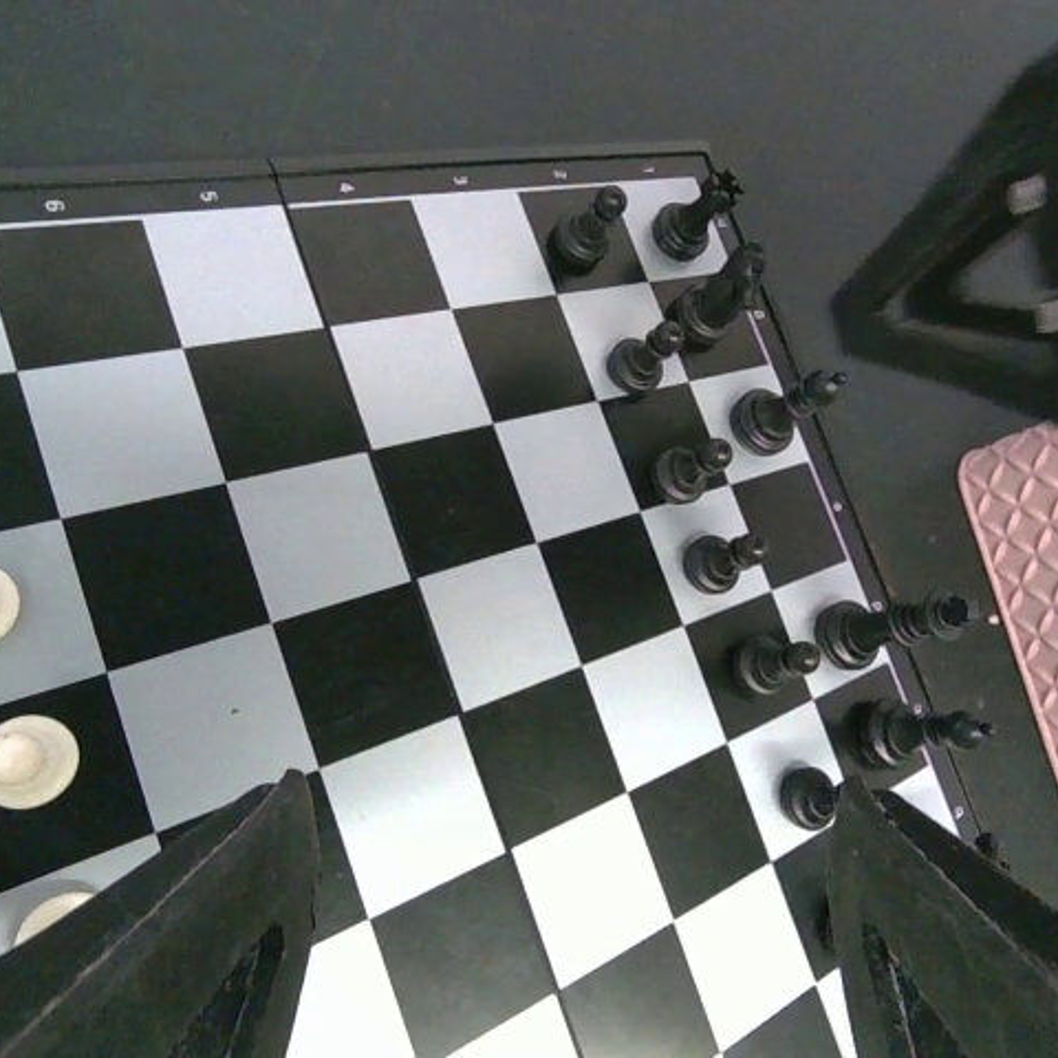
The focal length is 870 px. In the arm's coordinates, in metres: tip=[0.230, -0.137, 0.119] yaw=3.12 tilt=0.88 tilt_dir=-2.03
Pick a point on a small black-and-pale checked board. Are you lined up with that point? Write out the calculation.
Small black-and-pale checked board: at (300, 463)
Spot straight below the gripper: (368, 829)
Offset right in the picture ≈ -0.022 m
Offset up in the picture ≈ 0.077 m
Picture right, in the arm's axes = (cos(yaw), sin(yaw)) = (cos(3.12), sin(3.12)) = (-1.000, 0.022)
Picture up, in the arm's axes = (-sin(yaw), cos(yaw)) = (-0.022, -1.000)
Move = offset right × picture right + offset up × picture up = -0.022 × (-1.000, 0.022) + 0.077 × (-0.022, -1.000) = (0.020, -0.077) m
Target = tip + move = (0.230, -0.137) + (0.020, -0.077) = (0.250, -0.214) m
Distance to move = √(0.020² + (-0.077)²) = 0.080 m
Lined up (within 0.02 m)? 0.080 ≥ 0.02, so no
